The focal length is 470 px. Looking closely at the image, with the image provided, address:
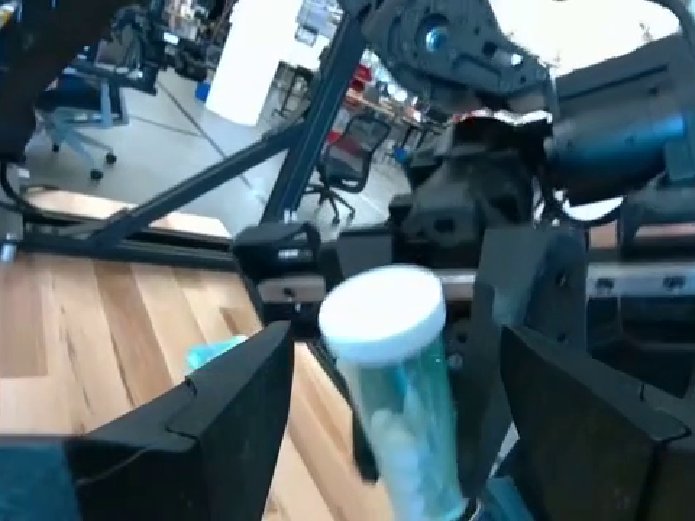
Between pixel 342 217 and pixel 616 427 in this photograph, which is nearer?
pixel 616 427

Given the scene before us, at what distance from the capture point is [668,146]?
7.83 inches

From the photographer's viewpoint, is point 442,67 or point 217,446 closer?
point 217,446

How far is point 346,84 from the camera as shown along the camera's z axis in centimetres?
60.7

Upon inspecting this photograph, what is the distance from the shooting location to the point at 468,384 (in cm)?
12.0

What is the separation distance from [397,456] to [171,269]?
1.883ft

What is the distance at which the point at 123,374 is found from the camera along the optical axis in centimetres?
42.9

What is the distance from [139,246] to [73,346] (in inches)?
7.70

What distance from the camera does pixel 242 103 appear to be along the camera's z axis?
15.028ft

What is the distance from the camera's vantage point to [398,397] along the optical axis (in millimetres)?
99

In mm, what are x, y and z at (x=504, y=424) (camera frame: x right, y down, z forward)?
(41, 43, 121)

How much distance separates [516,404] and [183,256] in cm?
59.6

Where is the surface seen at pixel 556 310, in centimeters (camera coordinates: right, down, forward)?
(6.7, 1.6, 14.7)

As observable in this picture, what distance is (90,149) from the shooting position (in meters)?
2.787

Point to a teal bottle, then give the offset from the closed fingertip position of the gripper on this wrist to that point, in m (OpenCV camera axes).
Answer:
(407, 384), offset (-0.001, 0.006, -0.011)

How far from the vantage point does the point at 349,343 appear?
0.096 metres

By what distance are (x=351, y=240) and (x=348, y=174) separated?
12.931 ft

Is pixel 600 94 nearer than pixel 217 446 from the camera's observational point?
No
